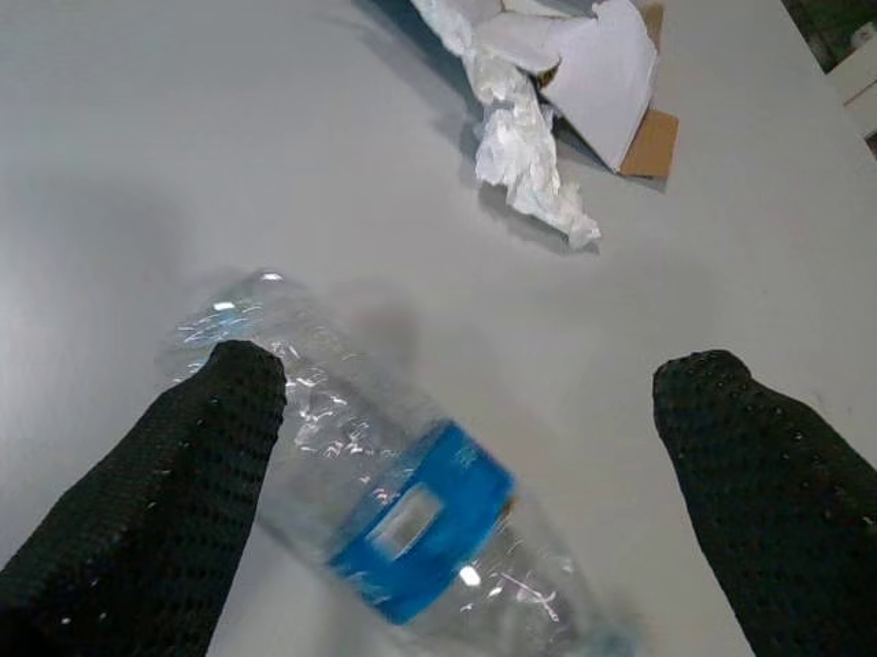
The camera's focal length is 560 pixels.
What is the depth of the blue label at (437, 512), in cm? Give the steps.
Actual size: about 4.9 cm
Edges: (368, 602), (485, 452)
Size in the image = sqrt((485 - 368)^2 + (602 - 452)^2) = 190 px
Depth = focal length * actual size / size in the image = 560 * 4.9 / 190 = 14.4 cm
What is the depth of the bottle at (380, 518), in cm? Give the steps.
Actual size: about 5.0 cm
Edges: (334, 571), (461, 428)
Size in the image = sqrt((461 - 334)^2 + (571 - 428)^2) = 191 px
Depth = focal length * actual size / size in the image = 560 * 5.0 / 191 = 14.7 cm
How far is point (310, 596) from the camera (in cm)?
15.3
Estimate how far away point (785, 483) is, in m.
0.07
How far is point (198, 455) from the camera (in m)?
0.07
